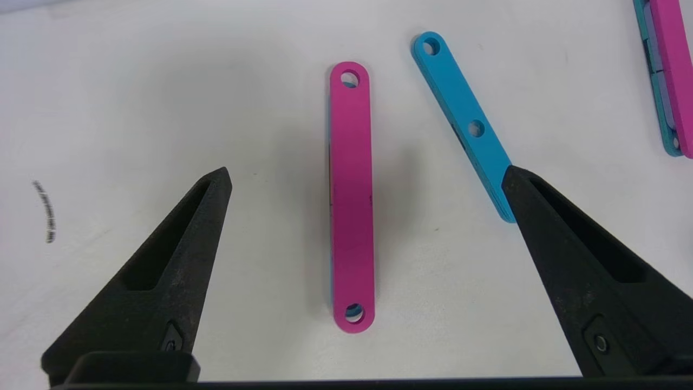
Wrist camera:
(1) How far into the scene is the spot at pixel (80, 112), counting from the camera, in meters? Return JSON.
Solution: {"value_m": 0.155}
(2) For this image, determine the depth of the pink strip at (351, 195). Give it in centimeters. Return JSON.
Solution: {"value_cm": 17.1}
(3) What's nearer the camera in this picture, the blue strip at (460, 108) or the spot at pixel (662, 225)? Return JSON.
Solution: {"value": "blue strip at (460, 108)"}
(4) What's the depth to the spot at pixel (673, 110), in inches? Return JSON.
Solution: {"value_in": 8.7}
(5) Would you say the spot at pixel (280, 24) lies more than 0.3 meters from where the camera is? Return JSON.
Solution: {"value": false}
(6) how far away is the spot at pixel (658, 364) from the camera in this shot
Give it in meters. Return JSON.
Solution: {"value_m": 0.062}
